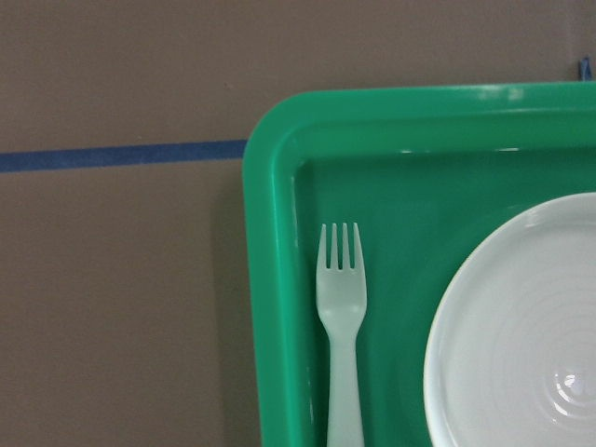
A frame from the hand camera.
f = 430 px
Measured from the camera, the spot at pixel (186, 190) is 0.233 m away.
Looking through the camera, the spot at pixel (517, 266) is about 0.223 m away.
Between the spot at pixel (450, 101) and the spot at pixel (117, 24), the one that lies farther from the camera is the spot at pixel (117, 24).
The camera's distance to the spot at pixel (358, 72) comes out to 0.237 m.
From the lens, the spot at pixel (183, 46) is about 0.236 m away.
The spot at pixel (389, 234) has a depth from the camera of 0.227 m.
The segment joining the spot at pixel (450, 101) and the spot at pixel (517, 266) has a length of 0.093 m.
